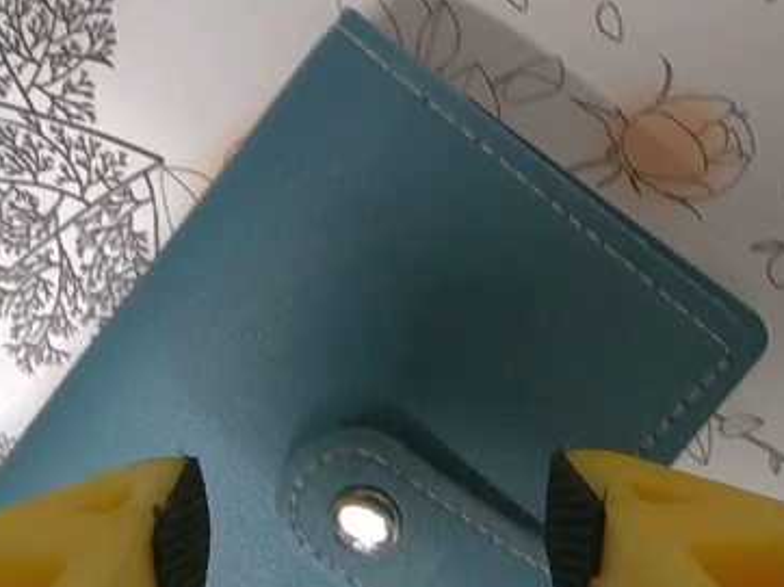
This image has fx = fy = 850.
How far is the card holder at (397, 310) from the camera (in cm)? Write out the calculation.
True size ≈ 6.7 cm
Edge pixels: (157, 263), (539, 551)
Apparent size = sqrt((539 - 157)^2 + (551 - 263)^2) = 478 px
Depth = focal length * true size / apparent size = 850 * 6.7 / 478 = 11.9 cm
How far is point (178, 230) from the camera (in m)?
0.125
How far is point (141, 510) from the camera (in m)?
0.076
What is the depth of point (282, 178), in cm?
11.9
